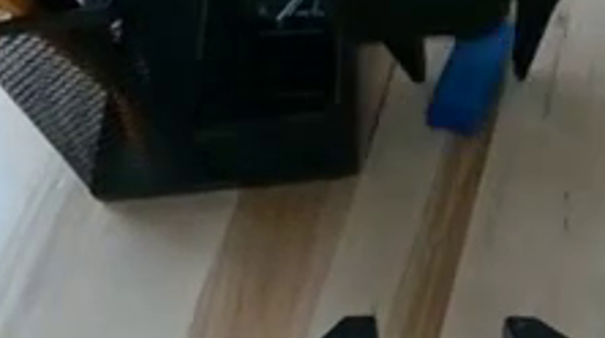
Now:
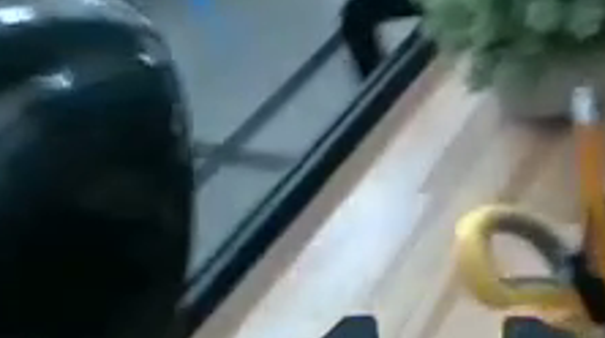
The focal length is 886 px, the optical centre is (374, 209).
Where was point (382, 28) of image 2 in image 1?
out of view
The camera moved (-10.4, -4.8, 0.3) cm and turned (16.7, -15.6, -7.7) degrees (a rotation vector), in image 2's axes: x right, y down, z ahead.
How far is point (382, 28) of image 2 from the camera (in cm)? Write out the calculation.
Same point in image 1: out of view, so can't triangulate
Depth by eye ≈ 72.2 cm
